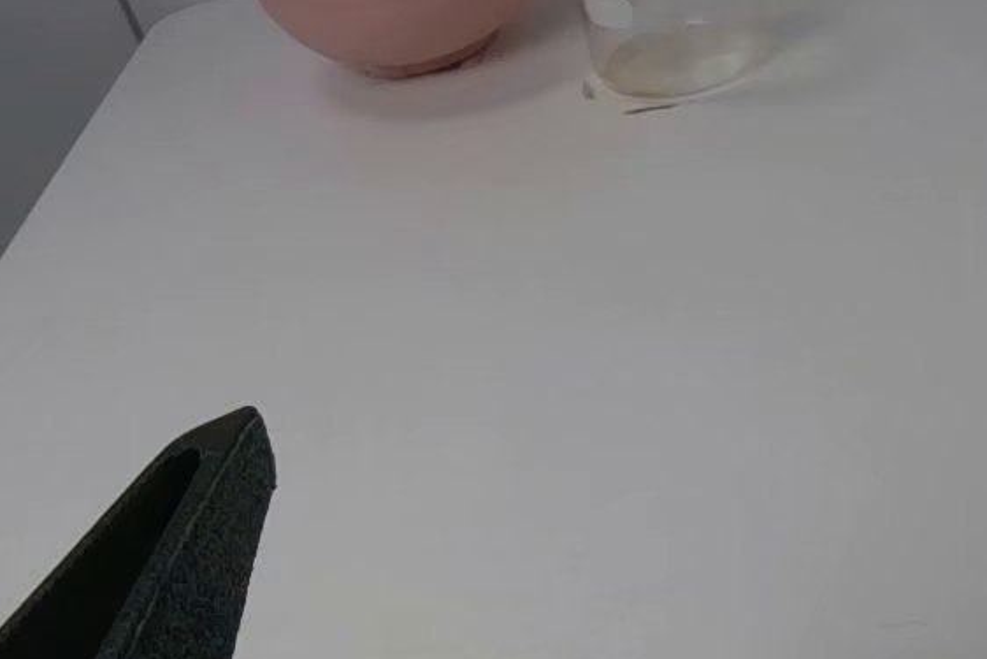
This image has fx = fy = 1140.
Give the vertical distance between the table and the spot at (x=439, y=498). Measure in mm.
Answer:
around 0 millimetres
